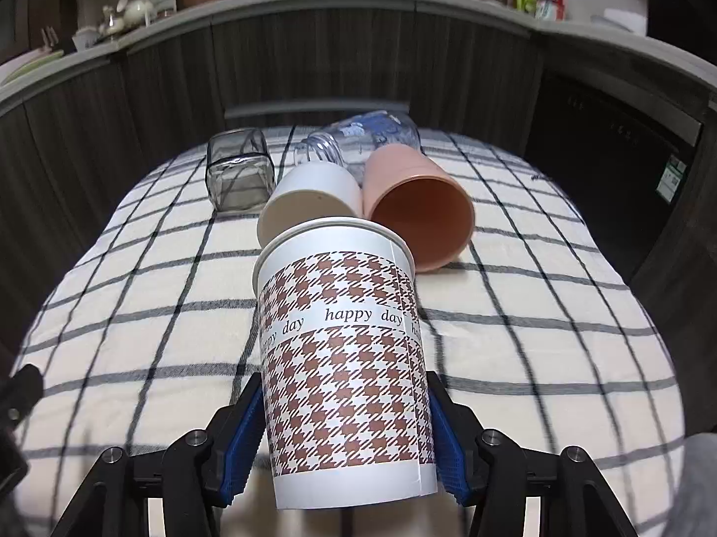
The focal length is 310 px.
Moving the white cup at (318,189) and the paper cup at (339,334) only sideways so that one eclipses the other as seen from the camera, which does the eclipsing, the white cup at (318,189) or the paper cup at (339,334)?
the paper cup
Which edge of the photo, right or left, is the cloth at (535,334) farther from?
left
